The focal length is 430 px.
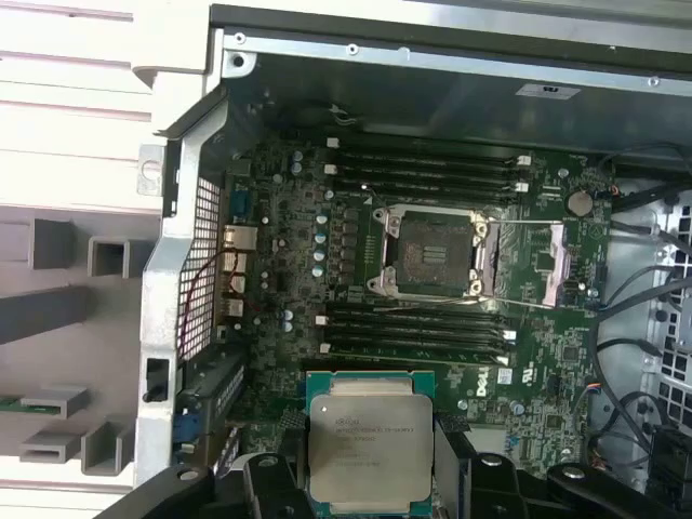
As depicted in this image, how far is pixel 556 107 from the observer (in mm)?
255

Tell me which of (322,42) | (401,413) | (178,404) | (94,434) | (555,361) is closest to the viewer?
(401,413)

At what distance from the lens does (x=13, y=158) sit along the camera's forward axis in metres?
0.348

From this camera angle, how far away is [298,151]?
0.333 m

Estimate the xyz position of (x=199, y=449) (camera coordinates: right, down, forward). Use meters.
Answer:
(-0.081, 0.103, 0.236)

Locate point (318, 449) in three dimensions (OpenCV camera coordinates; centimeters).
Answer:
(-0.9, 6.2, 14.3)

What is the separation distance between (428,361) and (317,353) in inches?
3.55

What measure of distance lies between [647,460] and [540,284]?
6.78 inches

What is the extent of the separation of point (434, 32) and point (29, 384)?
399 mm

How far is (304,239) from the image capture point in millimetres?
343

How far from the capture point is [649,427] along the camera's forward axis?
1.214 ft

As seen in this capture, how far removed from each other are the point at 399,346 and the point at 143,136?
10.73 inches

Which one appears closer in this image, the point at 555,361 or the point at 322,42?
the point at 322,42

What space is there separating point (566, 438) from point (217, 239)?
12.85 inches

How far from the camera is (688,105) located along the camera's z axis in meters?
0.213

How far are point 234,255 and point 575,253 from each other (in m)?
0.274

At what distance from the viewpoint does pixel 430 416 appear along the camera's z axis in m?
0.144

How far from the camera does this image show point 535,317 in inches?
13.87

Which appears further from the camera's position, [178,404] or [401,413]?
[178,404]

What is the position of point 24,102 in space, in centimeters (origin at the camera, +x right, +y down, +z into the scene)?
(-26.4, -13.3, 34.6)

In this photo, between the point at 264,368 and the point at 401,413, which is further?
the point at 264,368

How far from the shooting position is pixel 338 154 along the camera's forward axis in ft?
1.098

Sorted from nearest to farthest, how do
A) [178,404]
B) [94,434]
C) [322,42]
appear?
[322,42] < [178,404] < [94,434]
